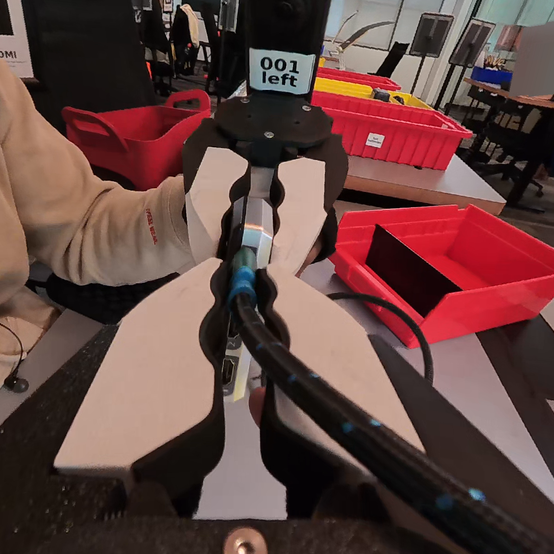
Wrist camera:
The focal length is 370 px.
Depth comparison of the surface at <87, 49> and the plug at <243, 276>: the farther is the surface at <87, 49>.
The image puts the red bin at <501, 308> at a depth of 21.1 inches.
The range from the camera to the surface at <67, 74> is 39.6 inches.
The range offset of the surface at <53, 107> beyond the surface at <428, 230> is 11.0 inches.
